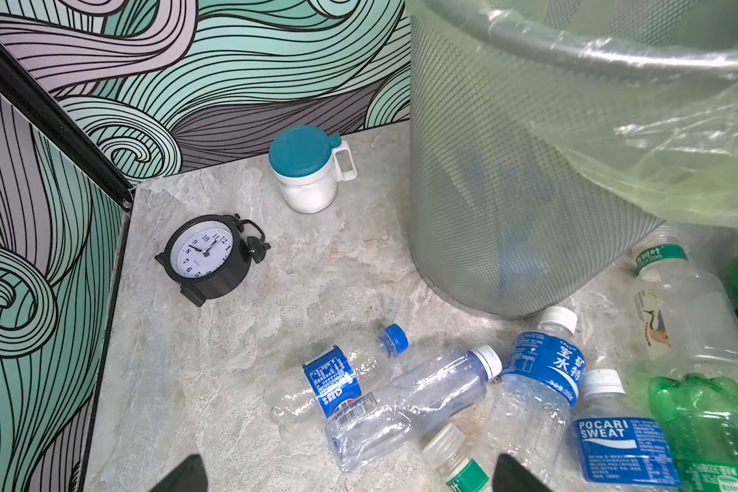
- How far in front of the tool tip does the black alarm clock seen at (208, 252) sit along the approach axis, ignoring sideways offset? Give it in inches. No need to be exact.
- 14 in forward.
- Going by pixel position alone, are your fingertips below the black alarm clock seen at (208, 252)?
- Yes.
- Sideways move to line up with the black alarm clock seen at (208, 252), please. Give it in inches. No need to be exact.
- 7 in to the left to line up with the black alarm clock seen at (208, 252).
